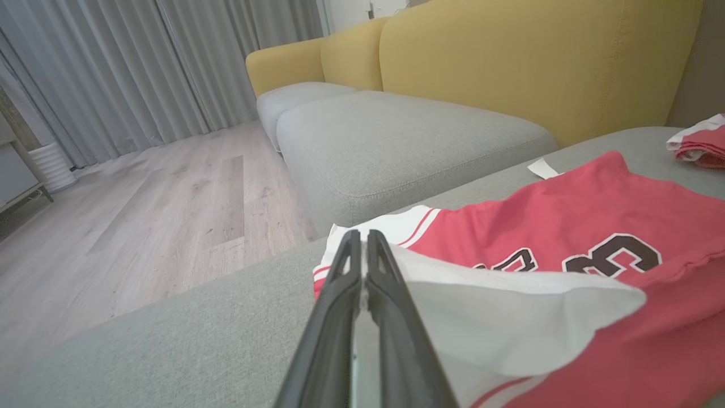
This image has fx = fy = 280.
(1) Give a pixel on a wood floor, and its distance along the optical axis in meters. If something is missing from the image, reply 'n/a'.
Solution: (142,226), 1.3 m
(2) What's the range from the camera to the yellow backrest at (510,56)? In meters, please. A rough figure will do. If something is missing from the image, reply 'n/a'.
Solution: 0.7 m
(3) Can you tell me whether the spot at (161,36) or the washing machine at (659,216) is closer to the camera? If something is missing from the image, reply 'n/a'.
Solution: n/a
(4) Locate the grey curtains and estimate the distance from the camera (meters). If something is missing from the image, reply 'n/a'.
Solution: (113,68), 2.6 m
